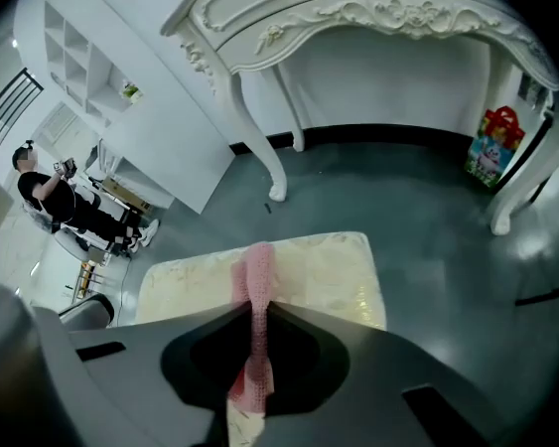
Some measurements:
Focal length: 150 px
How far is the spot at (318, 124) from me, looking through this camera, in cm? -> The spot at (318, 124) sits about 74.6 cm away.
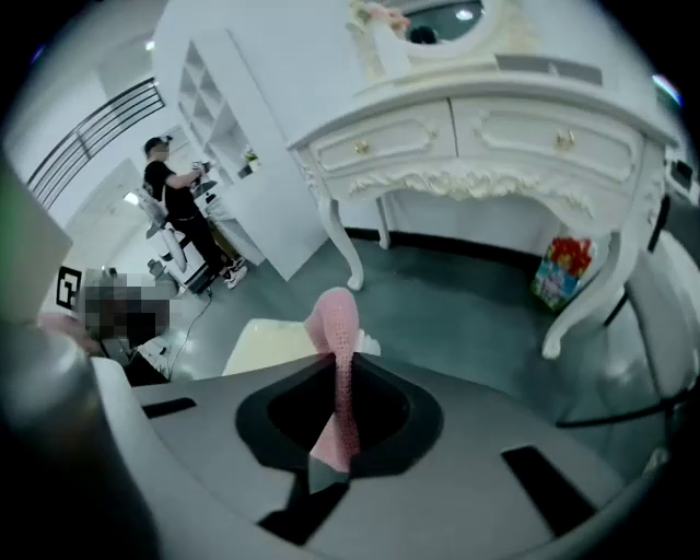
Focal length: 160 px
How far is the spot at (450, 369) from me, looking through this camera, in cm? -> The spot at (450, 369) sits about 51.6 cm away.
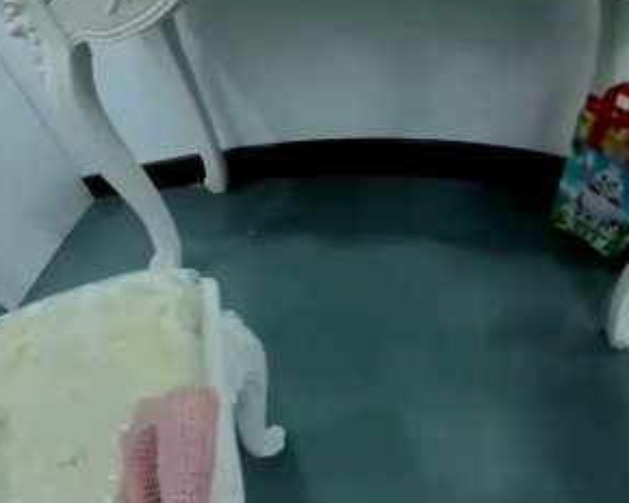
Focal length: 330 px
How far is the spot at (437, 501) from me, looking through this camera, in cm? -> The spot at (437, 501) sits about 40.4 cm away.
